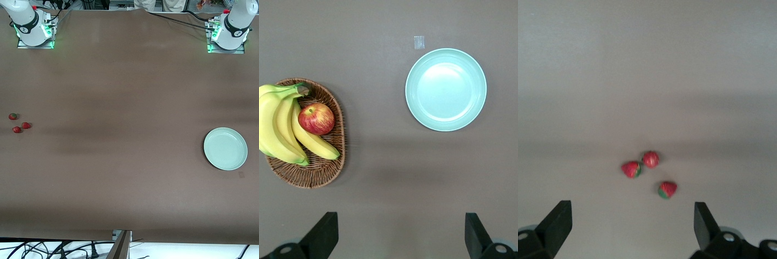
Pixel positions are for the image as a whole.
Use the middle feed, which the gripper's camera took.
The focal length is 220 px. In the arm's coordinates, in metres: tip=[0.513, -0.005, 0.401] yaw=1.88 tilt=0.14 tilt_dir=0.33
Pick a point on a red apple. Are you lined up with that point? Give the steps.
Red apple: pixel (317, 118)
Spot straight below the gripper: (411, 123)
Gap right in the image ≈ -0.212 m
Gap up in the image ≈ 0.027 m
Image right, in the arm's axes = (cos(yaw), sin(yaw)) = (cos(1.88), sin(1.88)) = (-0.304, 0.953)
Image up, in the arm's axes = (-sin(yaw), cos(yaw)) = (-0.953, -0.304)
Move = gap right * image right + gap up * image up = -0.212 * (-0.304, 0.953) + 0.027 * (-0.953, -0.304) = (0.039, -0.210) m
Target = tip + move = (0.513, -0.005) + (0.039, -0.210) = (0.552, -0.215) m
Length of the move = sqrt(0.039^2 + (-0.210)^2) = 0.214 m
Lined up (within 0.02 m)? 0.214 >= 0.02, so no
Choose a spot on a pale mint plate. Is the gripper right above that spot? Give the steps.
Pale mint plate: pixel (445, 88)
Spot straight below the gripper: (411, 123)
Gap right in the image ≈ 0.087 m
Gap up in the image ≈ 0.088 m
Image right, in the arm's axes = (cos(yaw), sin(yaw)) = (cos(1.88), sin(1.88)) = (-0.304, 0.953)
Image up, in the arm's axes = (-sin(yaw), cos(yaw)) = (-0.953, -0.304)
Move = gap right * image right + gap up * image up = 0.087 * (-0.304, 0.953) + 0.088 * (-0.953, -0.304) = (-0.110, 0.056) m
Target = tip + move = (0.513, -0.005) + (-0.110, 0.056) = (0.403, 0.051) m
Length of the move = sqrt((-0.110)^2 + 0.056^2) = 0.123 m
Lined up (within 0.02 m)? 0.123 >= 0.02, so no
